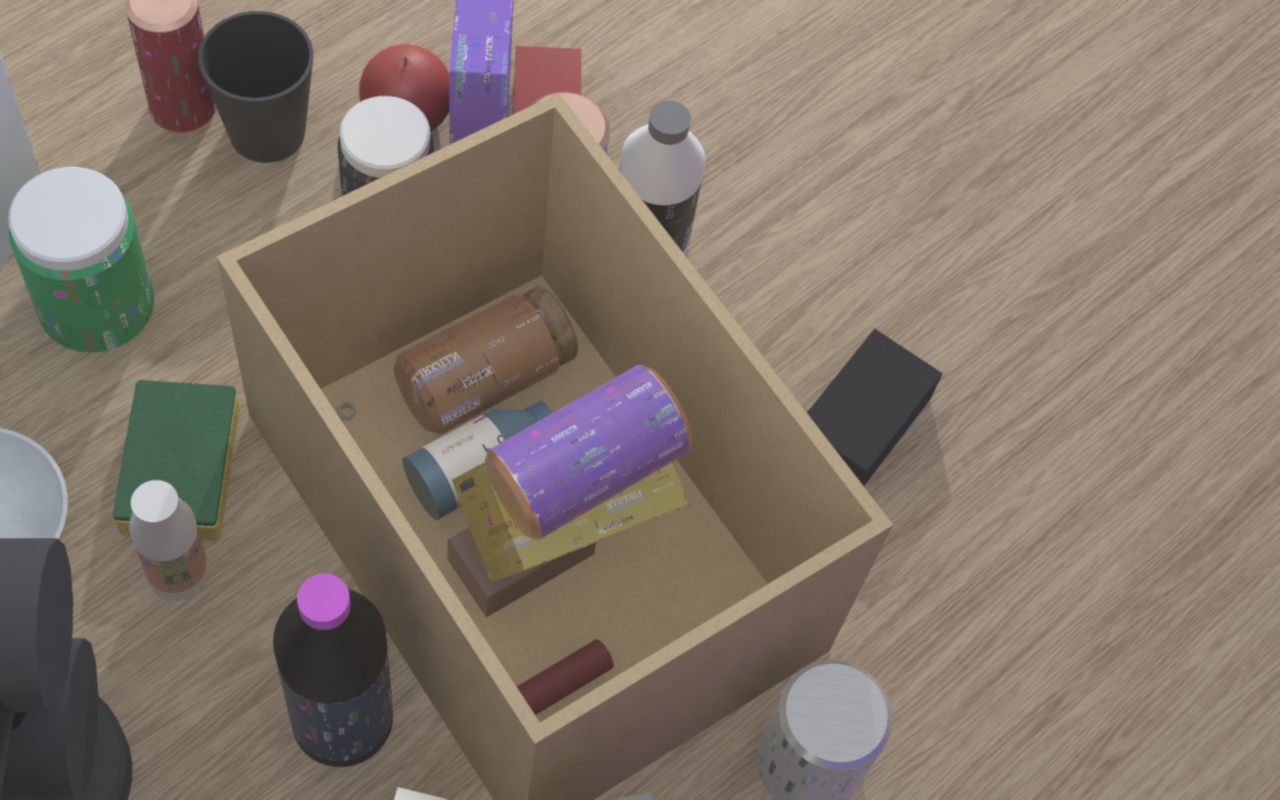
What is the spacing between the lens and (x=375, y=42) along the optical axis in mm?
1564

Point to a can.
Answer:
[824,733]

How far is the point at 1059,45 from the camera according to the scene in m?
1.628

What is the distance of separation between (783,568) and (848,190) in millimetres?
369

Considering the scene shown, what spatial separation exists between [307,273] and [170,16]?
269 millimetres

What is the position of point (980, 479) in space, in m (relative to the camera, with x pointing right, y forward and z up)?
(0.258, 1.420, -0.060)

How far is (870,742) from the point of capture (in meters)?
1.199

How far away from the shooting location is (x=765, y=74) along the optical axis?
1585 millimetres

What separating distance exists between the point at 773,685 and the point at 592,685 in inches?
5.04

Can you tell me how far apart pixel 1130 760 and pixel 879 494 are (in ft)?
0.858

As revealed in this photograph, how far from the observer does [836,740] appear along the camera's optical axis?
1197 millimetres

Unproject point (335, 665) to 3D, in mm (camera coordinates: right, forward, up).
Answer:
(-183, 1126, -160)

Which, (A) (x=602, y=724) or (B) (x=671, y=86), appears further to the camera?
(B) (x=671, y=86)

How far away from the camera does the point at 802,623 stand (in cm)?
122.1

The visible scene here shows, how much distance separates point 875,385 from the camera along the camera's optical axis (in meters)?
1.400

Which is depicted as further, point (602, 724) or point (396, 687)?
point (396, 687)

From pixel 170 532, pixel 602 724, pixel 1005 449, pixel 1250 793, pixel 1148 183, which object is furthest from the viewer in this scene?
pixel 1148 183

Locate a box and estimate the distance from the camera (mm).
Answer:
[873, 402], 1393 mm

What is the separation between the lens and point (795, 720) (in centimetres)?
120.1
